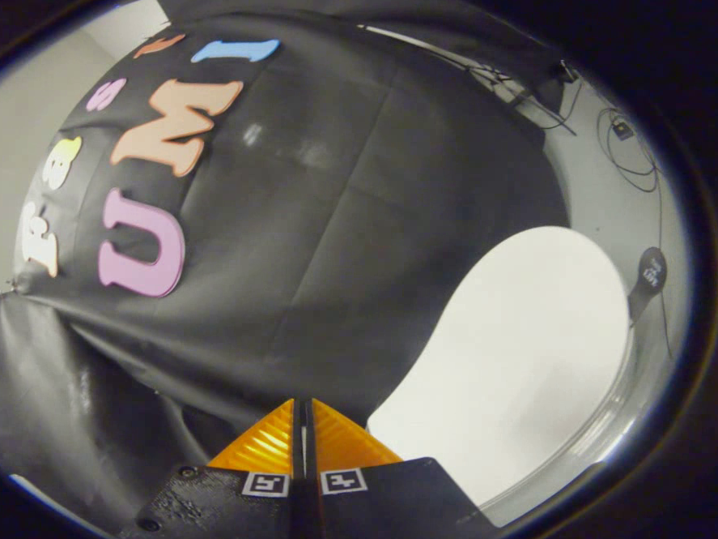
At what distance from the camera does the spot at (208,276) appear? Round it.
roughly 46cm

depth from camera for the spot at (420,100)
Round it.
roughly 42cm

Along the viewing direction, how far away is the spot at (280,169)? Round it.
roughly 43cm

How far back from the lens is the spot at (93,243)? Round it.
roughly 43cm

